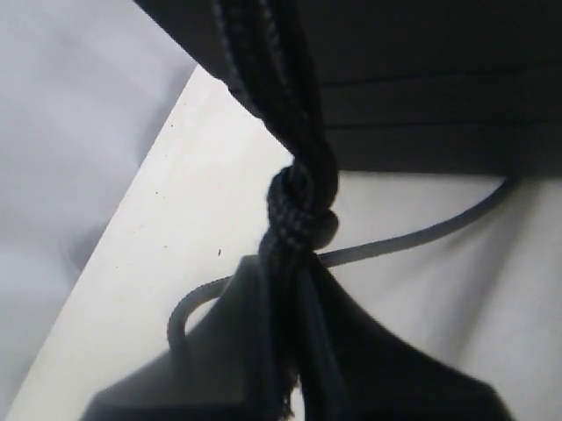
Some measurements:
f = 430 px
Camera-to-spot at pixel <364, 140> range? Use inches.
9.4 inches
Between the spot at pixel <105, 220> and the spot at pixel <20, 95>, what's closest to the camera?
The spot at pixel <20, 95>
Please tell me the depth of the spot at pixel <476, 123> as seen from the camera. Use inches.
7.6 inches
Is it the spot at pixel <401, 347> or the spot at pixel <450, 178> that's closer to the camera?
The spot at pixel <401, 347>
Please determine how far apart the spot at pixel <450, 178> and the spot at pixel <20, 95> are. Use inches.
13.1 inches
